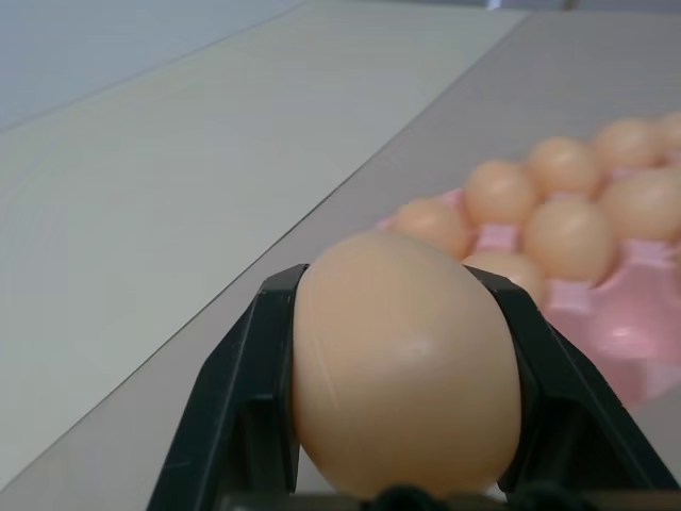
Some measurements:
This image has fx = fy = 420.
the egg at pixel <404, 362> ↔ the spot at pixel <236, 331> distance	2.8cm
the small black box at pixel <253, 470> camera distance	Not in view
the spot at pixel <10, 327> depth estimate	23.4cm
